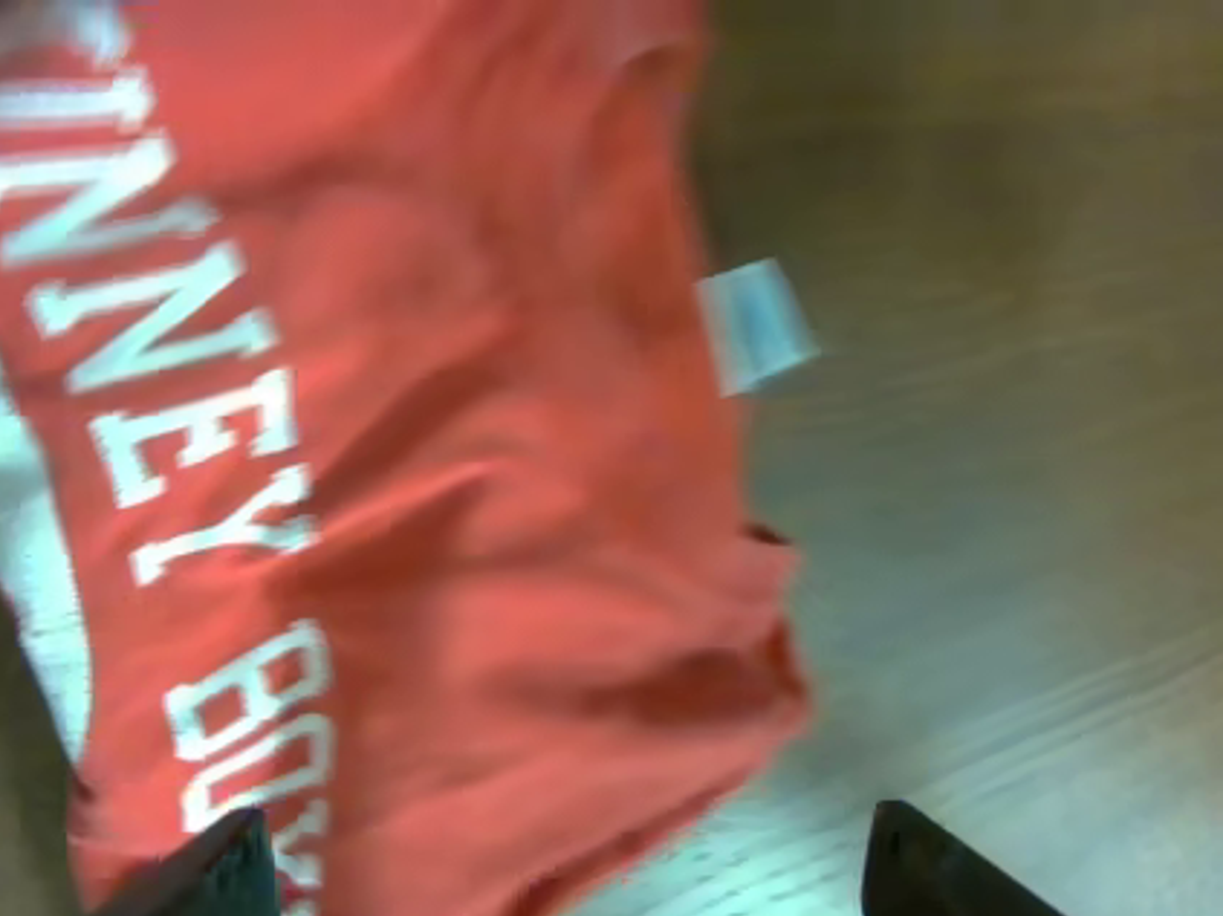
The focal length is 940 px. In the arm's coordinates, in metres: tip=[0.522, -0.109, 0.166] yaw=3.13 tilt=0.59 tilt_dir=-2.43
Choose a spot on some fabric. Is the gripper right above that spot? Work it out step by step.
Fabric: pixel (290, 264)
Going straight down, the gripper lands at: (304, 619)
Gap right in the picture ≈ -0.003 m
Gap up in the picture ≈ 0.082 m
Picture right, in the arm's axes = (cos(yaw), sin(yaw)) = (cos(3.13), sin(3.13)) = (-1.000, 0.012)
Picture up, in the arm's axes = (-sin(yaw), cos(yaw)) = (-0.012, -1.000)
Move = gap right * picture right + gap up * picture up = -0.003 * (-1.000, 0.012) + 0.082 * (-0.012, -1.000) = (0.002, -0.082) m
Goal = tip + move = (0.522, -0.109) + (0.002, -0.082) = (0.524, -0.191) m
Distance to move = sqrt(0.002^2 + (-0.082)^2) = 0.082 m
Lined up (within 0.02 m)? 0.082 >= 0.02, so no
